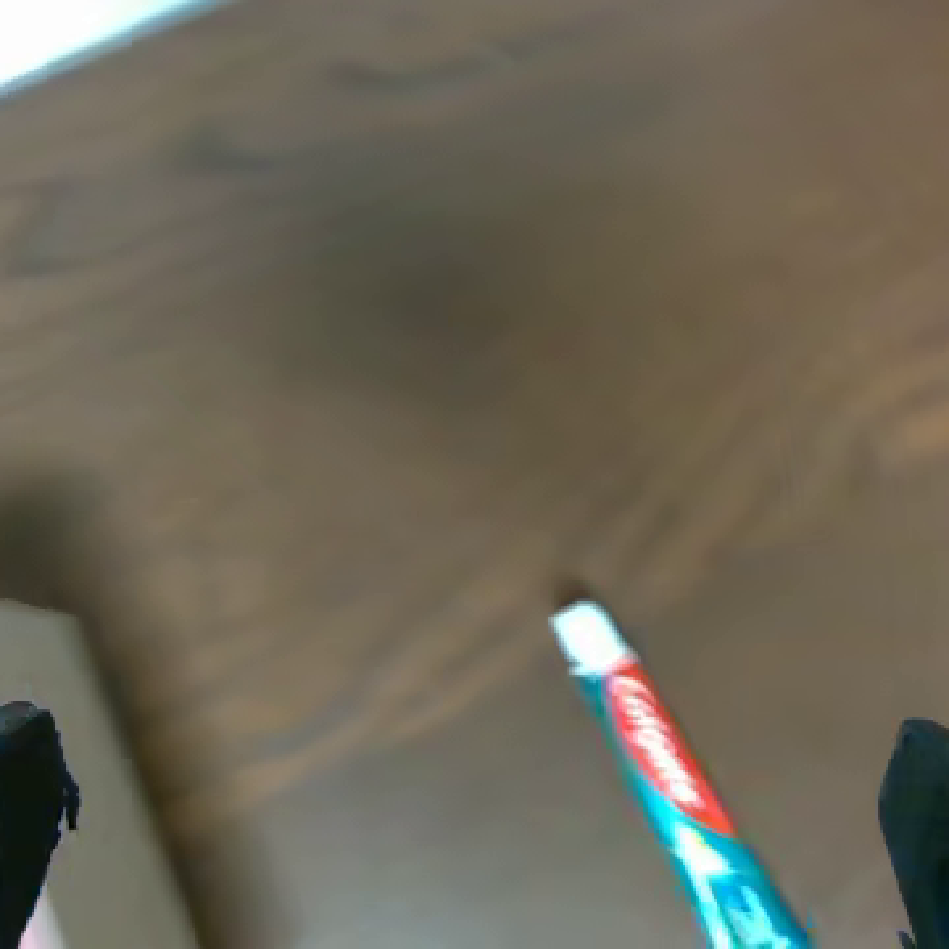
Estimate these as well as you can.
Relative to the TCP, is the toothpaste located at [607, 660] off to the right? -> yes
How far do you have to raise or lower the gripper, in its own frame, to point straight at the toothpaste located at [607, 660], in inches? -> 4.6 in down
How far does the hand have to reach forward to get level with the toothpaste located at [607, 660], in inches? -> about 7.1 in
